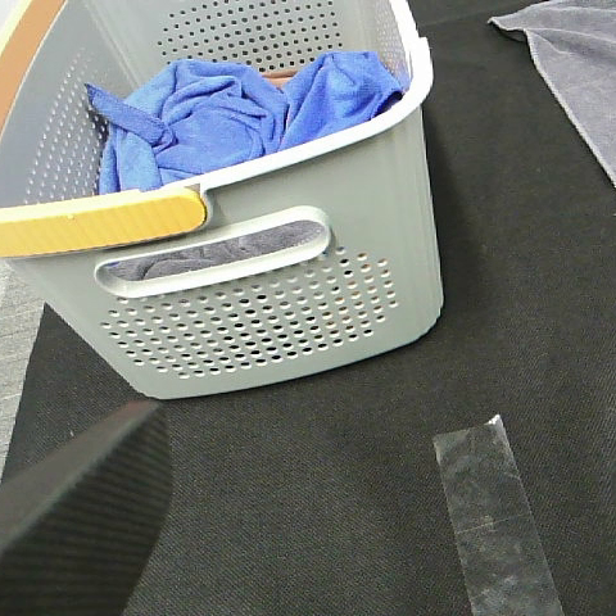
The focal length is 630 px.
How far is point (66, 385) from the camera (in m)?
0.471
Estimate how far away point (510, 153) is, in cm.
55.7
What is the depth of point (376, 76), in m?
0.528
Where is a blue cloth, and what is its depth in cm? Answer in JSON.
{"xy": [205, 116], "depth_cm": 53.7}
